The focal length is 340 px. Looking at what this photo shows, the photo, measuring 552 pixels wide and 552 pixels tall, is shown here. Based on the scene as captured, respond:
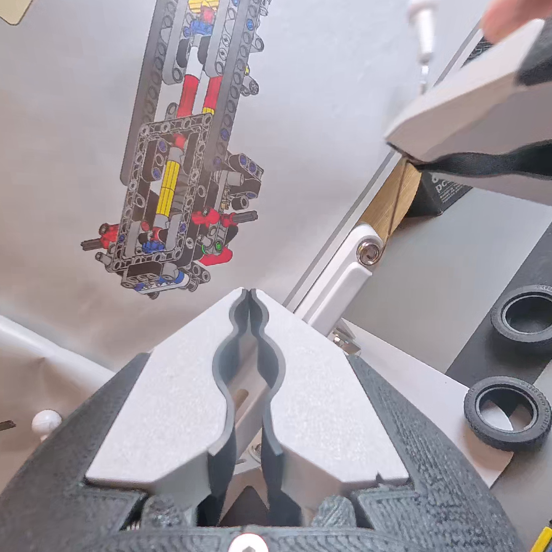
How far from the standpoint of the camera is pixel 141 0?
5.23 inches

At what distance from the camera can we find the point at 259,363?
0.11 meters

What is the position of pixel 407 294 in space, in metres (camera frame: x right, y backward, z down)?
(0.117, -0.319, 0.021)

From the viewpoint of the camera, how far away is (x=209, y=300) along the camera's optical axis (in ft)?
0.46

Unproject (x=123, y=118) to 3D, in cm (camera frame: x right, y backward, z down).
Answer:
(-5.6, -13.0, -5.6)

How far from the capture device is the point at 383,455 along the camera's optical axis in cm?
6.6

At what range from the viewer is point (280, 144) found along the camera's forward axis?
146 millimetres

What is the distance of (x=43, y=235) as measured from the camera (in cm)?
12.4

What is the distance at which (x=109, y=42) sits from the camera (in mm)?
129

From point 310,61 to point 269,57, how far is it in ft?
0.06

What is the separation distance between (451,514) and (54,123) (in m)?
0.16

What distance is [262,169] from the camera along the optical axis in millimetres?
144

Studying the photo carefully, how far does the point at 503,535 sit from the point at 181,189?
0.13 metres

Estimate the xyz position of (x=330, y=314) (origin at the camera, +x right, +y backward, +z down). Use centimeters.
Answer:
(2.3, -14.8, 1.9)

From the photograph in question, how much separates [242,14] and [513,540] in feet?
0.58

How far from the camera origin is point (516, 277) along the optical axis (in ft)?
0.89
